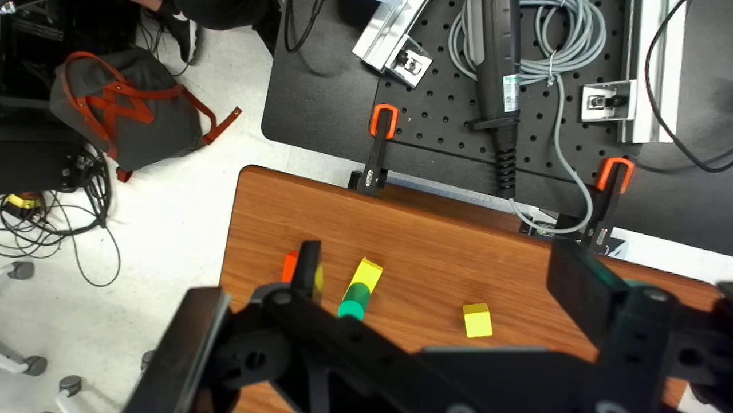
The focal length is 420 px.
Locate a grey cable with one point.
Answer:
[558,136]

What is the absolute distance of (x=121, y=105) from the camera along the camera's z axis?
1.140m

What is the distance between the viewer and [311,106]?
538 millimetres

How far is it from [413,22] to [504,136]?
0.541ft

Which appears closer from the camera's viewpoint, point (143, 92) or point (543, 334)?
point (543, 334)

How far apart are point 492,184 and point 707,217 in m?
0.236

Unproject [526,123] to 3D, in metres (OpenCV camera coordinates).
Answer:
(0.186, -0.098, 0.489)

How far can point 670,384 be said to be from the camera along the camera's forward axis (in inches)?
19.61

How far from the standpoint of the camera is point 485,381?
0.283ft

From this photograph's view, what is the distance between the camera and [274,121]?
553mm

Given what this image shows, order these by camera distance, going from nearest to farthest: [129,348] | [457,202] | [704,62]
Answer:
[704,62] < [457,202] < [129,348]

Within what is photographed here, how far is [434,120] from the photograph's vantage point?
508 mm

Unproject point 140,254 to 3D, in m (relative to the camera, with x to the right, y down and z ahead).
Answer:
(-0.854, 0.175, 1.583)

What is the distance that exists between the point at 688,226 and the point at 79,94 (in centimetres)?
128.7

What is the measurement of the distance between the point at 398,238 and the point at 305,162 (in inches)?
35.56

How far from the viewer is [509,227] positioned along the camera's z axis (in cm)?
62.4

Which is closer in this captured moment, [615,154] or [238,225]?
[615,154]

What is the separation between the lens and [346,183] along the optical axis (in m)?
1.352

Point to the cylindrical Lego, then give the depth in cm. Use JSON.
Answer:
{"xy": [358, 295], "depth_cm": 47.8}
